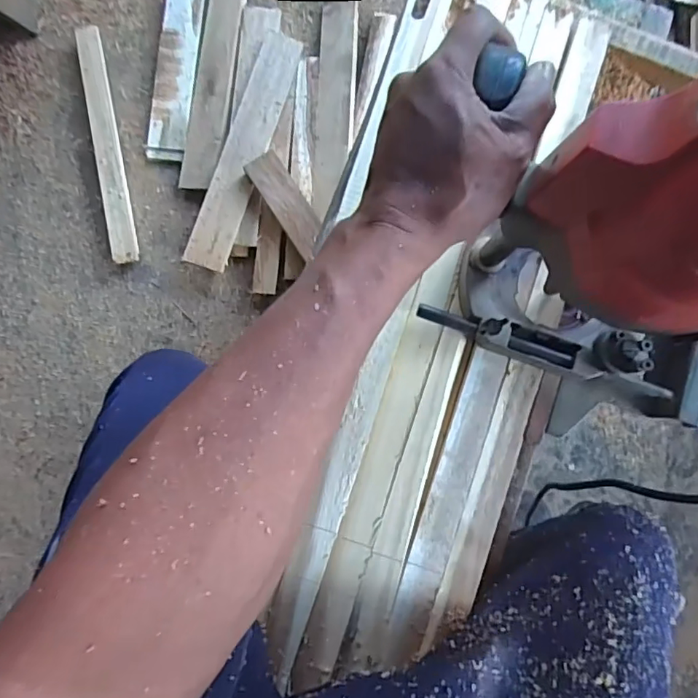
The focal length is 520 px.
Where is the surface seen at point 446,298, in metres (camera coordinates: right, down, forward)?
(0.084, -0.043, 0.447)

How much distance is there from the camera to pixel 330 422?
9.00 inches

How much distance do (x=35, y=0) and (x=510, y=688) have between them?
4.592 feet

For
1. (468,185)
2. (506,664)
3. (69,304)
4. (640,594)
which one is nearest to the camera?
(468,185)

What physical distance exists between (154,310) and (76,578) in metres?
0.87

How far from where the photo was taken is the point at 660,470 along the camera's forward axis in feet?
3.22

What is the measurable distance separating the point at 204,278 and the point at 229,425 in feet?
2.72

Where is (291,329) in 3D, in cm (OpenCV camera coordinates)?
(-2.5, -0.8, 22.6)

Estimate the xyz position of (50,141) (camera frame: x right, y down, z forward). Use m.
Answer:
(-0.586, -0.407, 1.023)

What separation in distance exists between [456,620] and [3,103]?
1.21 meters

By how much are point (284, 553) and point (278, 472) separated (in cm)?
3.4

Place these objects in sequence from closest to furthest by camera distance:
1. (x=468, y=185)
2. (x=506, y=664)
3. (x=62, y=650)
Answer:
(x=62, y=650) → (x=468, y=185) → (x=506, y=664)

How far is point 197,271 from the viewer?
983mm

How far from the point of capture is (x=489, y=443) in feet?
1.42

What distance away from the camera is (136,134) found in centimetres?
103.8

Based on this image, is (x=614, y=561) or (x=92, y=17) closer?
(x=614, y=561)

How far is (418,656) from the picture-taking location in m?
0.41

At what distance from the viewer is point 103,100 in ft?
3.31

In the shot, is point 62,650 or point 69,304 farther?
point 69,304

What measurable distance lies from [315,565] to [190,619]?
9.66 inches

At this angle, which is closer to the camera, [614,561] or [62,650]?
[62,650]

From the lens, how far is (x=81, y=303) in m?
0.98

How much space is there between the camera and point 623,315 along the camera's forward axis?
29.2 cm
